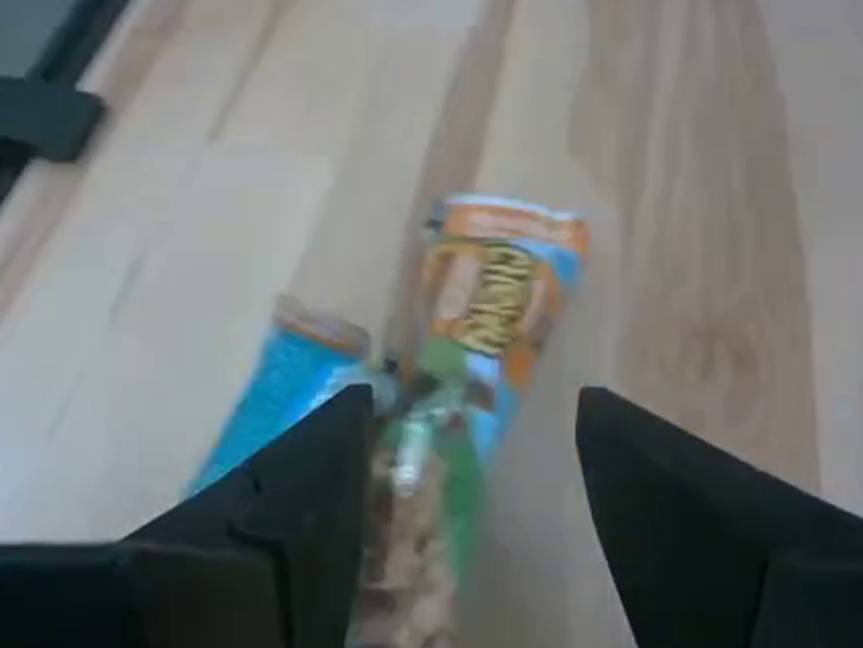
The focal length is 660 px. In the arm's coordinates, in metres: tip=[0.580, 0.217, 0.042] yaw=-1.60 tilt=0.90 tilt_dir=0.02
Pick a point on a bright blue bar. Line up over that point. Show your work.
Bright blue bar: pixel (272, 403)
Where the gripper would land: (479, 458)
Gap right in the image ≈ -0.044 m
Gap up in the image ≈ 0.015 m
Image right, in the arm's axes = (cos(yaw), sin(yaw)) = (cos(-1.60), sin(-1.60)) = (-0.029, -1.000)
Image up, in the arm's axes = (-sin(yaw), cos(yaw)) = (1.000, -0.029)
Move = gap right * image right + gap up * image up = -0.044 * (-0.029, -1.000) + 0.015 * (1.000, -0.029) = (0.016, 0.044) m
Goal = tip + move = (0.580, 0.217) + (0.016, 0.044) = (0.596, 0.261) m
Distance to move = sqrt(0.016^2 + 0.044^2) = 0.047 m
Lined up before moving (within 0.02 m)? 0.047 >= 0.02, so no
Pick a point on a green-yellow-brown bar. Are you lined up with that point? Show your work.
Green-yellow-brown bar: pixel (479, 345)
Where the gripper would land: (479, 458)
Gap right in the image ≈ 0.001 m
Gap up in the image ≈ 0.024 m
Image right, in the arm's axes = (cos(yaw), sin(yaw)) = (cos(-1.60), sin(-1.60)) = (-0.029, -1.000)
Image up, in the arm's axes = (-sin(yaw), cos(yaw)) = (1.000, -0.029)
Move = gap right * image right + gap up * image up = 0.001 * (-0.029, -1.000) + 0.024 * (1.000, -0.029) = (0.024, -0.002) m
Goal = tip + move = (0.580, 0.217) + (0.024, -0.002) = (0.604, 0.215) m
Distance to move = sqrt(0.024^2 + (-0.002)^2) = 0.024 m
Lined up (within 0.02 m)? 0.024 >= 0.02, so no
